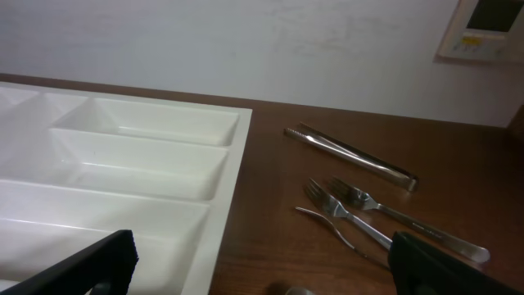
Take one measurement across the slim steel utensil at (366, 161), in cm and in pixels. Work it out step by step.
Physical span ≈ 20.6 cm
Endpoints: (299, 131), (416, 184)
Span in pixels = √((416 − 299)² + (184 − 131)²) = 128 px
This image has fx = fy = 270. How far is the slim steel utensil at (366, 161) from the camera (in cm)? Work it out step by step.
Depth = focal length × physical span / span in pixels = 270 × 20.6 / 128 = 43.5 cm
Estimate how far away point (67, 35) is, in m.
0.564
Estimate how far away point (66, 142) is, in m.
0.352
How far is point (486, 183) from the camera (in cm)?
41.8
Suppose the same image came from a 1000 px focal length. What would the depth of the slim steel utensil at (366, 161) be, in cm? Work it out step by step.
Depth = focal length × physical span / span in pixels = 1000 × 20.6 / 128 = 160.9 cm
